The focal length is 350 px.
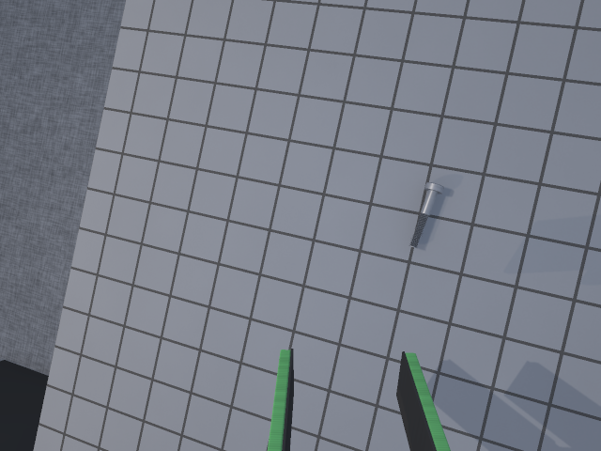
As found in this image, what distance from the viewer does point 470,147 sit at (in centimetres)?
14.9

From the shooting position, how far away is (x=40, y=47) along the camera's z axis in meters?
1.245

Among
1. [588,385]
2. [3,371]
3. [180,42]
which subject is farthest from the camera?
[3,371]

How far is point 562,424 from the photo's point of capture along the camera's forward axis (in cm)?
14.0

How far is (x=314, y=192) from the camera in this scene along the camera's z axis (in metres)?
0.162

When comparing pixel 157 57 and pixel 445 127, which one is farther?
pixel 157 57

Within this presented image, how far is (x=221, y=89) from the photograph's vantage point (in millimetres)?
172

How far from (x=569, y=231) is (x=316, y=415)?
133 millimetres

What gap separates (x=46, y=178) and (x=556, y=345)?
1.491 metres

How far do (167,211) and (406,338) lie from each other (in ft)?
0.424

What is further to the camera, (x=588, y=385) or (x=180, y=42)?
(x=180, y=42)

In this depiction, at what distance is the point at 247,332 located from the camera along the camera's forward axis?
167 millimetres

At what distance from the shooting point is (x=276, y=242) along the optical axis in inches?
6.50

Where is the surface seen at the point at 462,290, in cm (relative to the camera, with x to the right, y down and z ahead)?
(6.9, 2.8, 14.9)

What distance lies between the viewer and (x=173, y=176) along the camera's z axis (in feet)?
0.579

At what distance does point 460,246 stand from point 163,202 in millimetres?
142

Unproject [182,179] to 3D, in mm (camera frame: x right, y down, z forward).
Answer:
(-59, -23, 175)
